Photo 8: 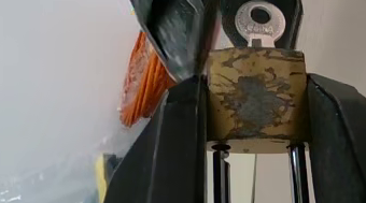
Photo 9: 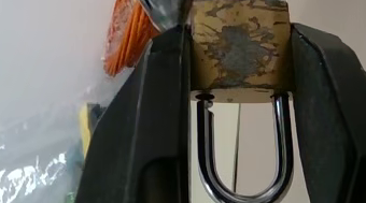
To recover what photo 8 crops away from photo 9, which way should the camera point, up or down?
down
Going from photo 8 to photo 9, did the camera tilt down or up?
down
